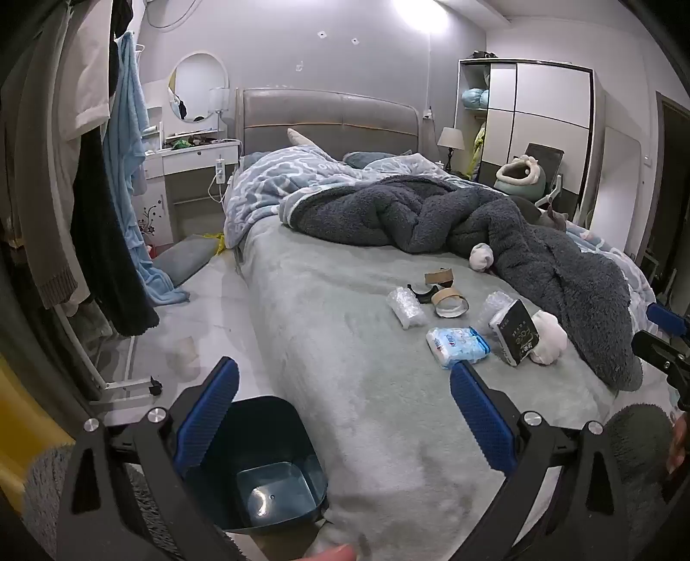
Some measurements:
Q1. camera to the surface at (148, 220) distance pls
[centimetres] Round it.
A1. 130cm.

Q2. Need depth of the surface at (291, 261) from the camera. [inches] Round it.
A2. 21in.

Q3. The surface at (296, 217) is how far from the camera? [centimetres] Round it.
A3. 62cm.

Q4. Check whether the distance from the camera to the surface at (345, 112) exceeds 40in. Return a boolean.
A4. True

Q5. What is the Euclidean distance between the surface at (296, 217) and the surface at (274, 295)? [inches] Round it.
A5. 9in.

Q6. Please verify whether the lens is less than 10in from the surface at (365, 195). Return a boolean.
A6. False

